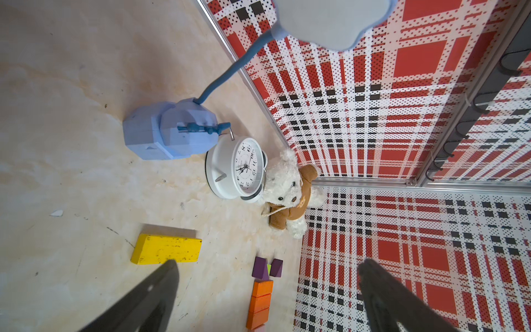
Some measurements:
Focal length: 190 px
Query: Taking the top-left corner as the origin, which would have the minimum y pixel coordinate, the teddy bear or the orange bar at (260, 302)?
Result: the teddy bear
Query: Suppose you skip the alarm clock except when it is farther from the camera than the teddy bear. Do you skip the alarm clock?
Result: yes
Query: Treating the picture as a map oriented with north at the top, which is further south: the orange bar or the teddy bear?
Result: the orange bar
